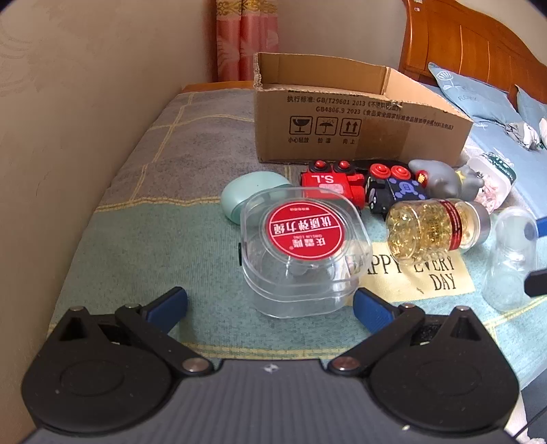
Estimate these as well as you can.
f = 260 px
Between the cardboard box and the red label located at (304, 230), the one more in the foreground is the red label.
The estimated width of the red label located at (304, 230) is 44 mm.
